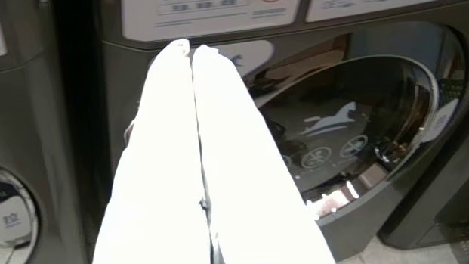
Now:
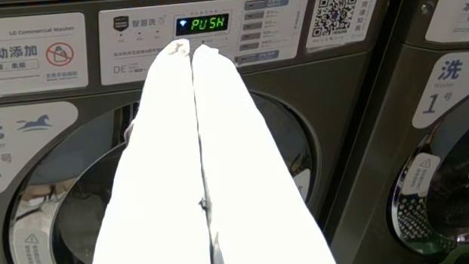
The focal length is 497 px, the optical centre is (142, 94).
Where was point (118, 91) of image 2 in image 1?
[319, 27]
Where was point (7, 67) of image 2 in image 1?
[215, 5]
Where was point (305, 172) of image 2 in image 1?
[454, 101]
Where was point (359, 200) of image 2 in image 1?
out of view
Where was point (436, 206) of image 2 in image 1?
out of view
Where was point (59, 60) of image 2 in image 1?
out of view
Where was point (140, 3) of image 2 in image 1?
out of view
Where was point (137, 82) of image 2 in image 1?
[341, 18]
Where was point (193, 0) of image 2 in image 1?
out of view
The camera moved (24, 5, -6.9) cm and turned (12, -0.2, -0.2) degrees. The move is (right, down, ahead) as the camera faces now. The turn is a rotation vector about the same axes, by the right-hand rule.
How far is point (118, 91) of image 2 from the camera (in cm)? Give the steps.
Match in image 1: (319, 27)
Lens distortion: small
With the camera's turn undone = (319, 27) rotated by (-12, 0.2, 0.2) degrees = (320, 132)
Shift in x = 320 - 118 = 202 px
Pixels from centre = 320 - 142 = 178 px
Depth = (focal length * move right - pixels from centre * move ahead) / shift = (497 * 24 - 178 * (-6.9)) / 202 = (11928 - (-1228.2)) / 202 = 13156.2 / 202 = 65.1 cm
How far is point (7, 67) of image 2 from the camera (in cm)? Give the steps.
Match in image 1: (215, 5)
Lens distortion: small
With the camera's turn undone = (215, 5) rotated by (-12, 0.2, 0.2) degrees = (216, 110)
Shift in x = 216 - 7 = 209 px
Pixels from centre = 216 - 142 = 74 px
Depth = (focal length * move right - pixels from centre * move ahead) / shift = (497 * 24 - 74 * (-6.9)) / 209 = (11928 - (-510.6)) / 209 = 12438.6 / 209 = 59.5 cm
